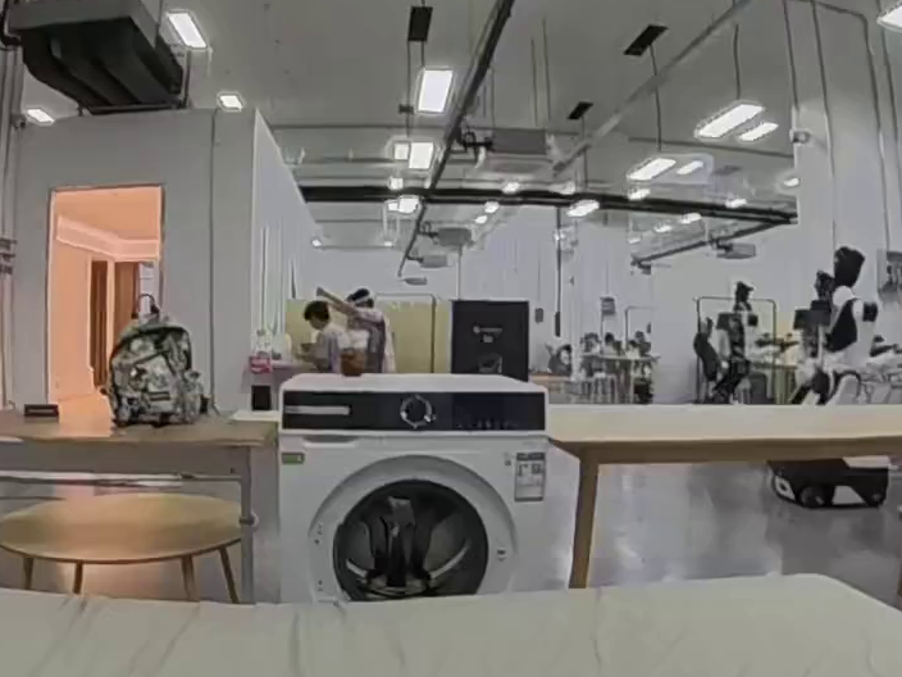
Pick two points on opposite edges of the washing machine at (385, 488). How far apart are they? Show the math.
Real span ≈ 57.8 cm
Opposite edges: (281, 488), (545, 488)
Span in pixels = 545 − 281 = 264 px
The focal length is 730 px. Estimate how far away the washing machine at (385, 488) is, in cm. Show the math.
Distance = focal length × real span / span in pixels = 730 × 57.8 / 264 = 159.8 cm
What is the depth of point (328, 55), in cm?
858.5
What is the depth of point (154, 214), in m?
6.85
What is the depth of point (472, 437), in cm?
154.6
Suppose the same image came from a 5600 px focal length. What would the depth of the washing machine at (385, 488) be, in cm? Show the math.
Distance = focal length × real span / span in pixels = 5600 × 57.8 / 264 = 1226.1 cm
